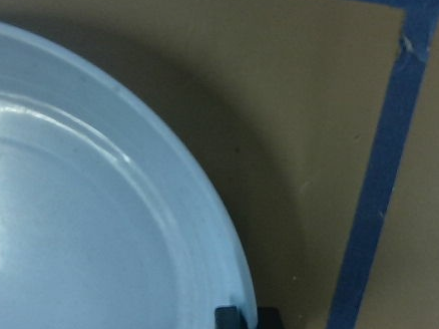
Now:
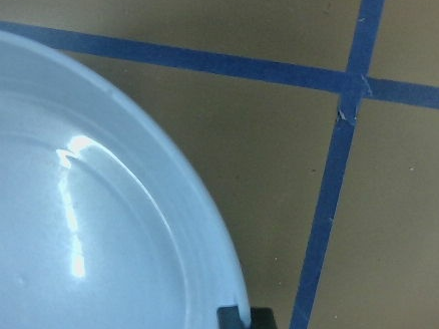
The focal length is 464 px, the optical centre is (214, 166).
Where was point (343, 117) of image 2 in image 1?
[408, 48]
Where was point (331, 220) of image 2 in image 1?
[382, 215]
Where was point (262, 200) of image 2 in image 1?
[275, 185]
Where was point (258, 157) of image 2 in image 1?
[270, 117]
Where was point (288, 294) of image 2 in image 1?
out of view
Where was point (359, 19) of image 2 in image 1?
out of view
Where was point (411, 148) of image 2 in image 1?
out of view
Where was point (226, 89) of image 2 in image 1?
[221, 4]
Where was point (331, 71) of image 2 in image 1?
out of view
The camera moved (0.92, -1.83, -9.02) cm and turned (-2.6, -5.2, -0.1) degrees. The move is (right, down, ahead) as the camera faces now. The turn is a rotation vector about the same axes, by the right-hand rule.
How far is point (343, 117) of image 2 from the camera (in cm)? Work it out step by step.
Match in image 1: (408, 48)
Lens distortion: small
Corrected for the turn = (408, 48) rotated by (2.6, 5.2, 0.1) degrees = (463, 20)
Disparity in x = 463 - 343 = 120 px
Pixels from centre = 463 - 214 = 249 px
Depth = (focal length × move right - pixels from centre × move ahead) / disparity = (464 × 0.92 - 249 × (-9.02)) / 120 = (426.88 - (-2245.98)) / 120 = 2672.86 / 120 = 22.3 cm
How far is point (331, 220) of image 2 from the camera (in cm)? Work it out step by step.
Match in image 1: (382, 215)
Lens distortion: small
Corrected for the turn = (382, 215) rotated by (2.6, 5.2, 0.1) degrees = (431, 196)
Disparity in x = 431 - 331 = 100 px
Pixels from centre = 431 - 214 = 217 px
Depth = (focal length × move right - pixels from centre × move ahead) / disparity = (464 × 0.92 - 217 × (-9.02)) / 100 = (426.88 - (-1957.34)) / 100 = 2384.22 / 100 = 23.8 cm
